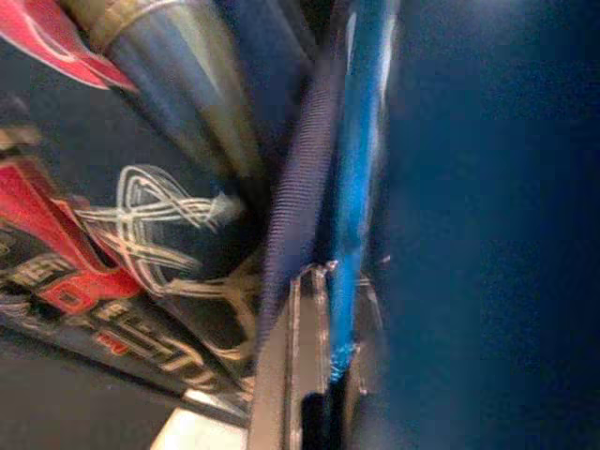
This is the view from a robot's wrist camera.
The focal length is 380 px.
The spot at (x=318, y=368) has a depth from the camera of 6.5 cm.
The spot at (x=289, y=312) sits 7.3 cm from the camera.
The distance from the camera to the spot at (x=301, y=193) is 8.7 cm.
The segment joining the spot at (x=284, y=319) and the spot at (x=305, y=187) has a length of 3.0 cm.
